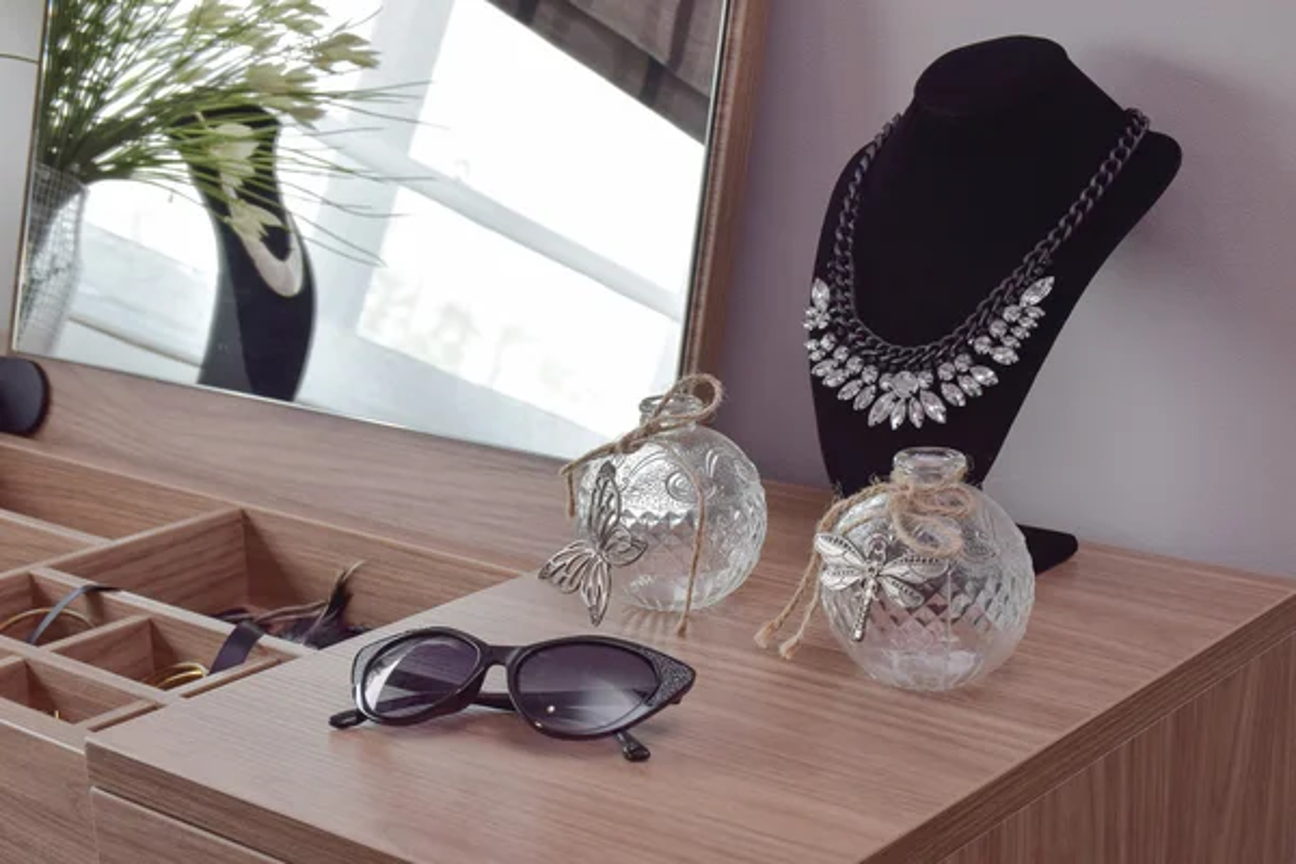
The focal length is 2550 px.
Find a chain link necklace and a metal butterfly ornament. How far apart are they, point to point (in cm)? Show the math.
Chain link necklace: at (966, 342), depth ≈ 125.6 cm
Metal butterfly ornament: at (597, 549), depth ≈ 119.3 cm
Gap in the image plane ≈ 20.6 cm
Depth gap = 125.6 - 119.3 = 6.3 cm
Total distance = √(gap in the image plane² + depth gap²) = √(20.6² + 6.3²) = 21.5 cm
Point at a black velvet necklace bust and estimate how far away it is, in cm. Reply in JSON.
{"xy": [977, 232], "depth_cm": 126.4}
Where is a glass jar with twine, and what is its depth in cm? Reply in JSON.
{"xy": [916, 577], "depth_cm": 108.4}
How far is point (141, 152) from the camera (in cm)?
165.7
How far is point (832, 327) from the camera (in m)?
1.307
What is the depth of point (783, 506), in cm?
140.1
